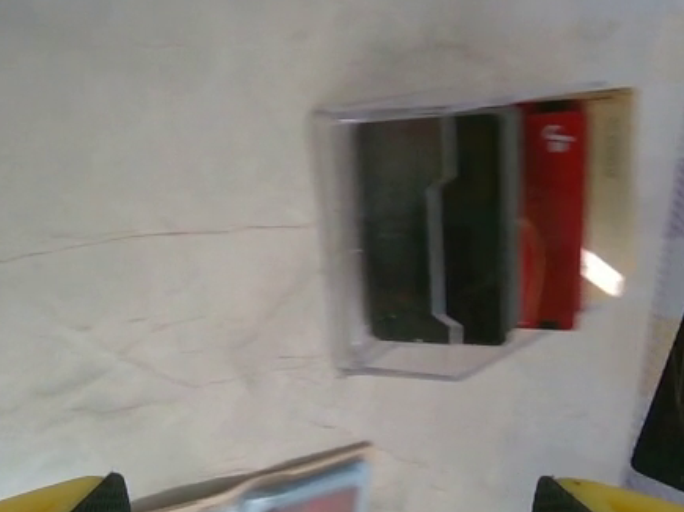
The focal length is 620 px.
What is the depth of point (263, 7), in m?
0.199
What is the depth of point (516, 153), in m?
0.218
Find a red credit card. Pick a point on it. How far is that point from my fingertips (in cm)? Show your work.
Where the fingertips would meet: pixel (331, 510), depth: about 9.3 cm
Red credit card: pixel (552, 124), depth: about 23.4 cm
Forward = object depth - fingertip depth = 23.4 - 9.3 = 14.1 cm
Right of the fingertips: about 8.6 cm
Down from the fingertips: about -9.3 cm
Straight-line distance = sqrt(forward^2 + right^2 + down^2) = sqrt(14.1^2 + 8.6^2 + (-9.3)^2) = 19.0 cm
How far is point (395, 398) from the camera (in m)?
0.288
